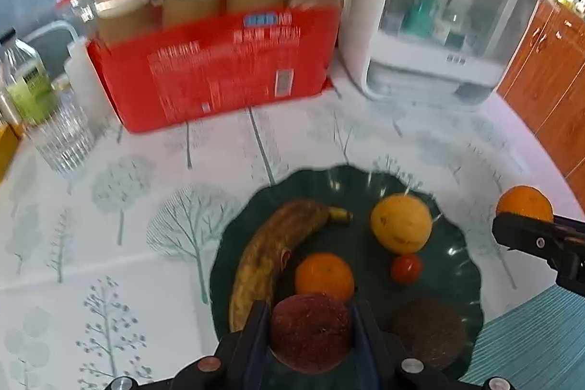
Q1. If the gripper is at the image centre, which way, right or left, must it move in the image to reach the yellow round fruit near (402, 220)?
A1. right

Q2. To slip past the yellow round fruit near (402, 220) without contact, should the gripper travel along the right or left part of the frame?
A2. left

